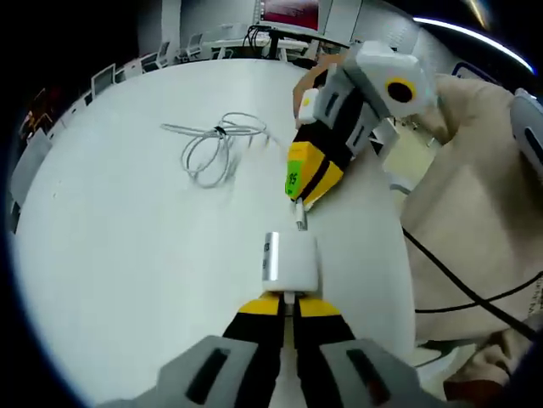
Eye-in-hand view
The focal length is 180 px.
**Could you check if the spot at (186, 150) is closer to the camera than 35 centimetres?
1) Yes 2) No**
1)

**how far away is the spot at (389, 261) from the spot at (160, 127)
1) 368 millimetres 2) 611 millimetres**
1)

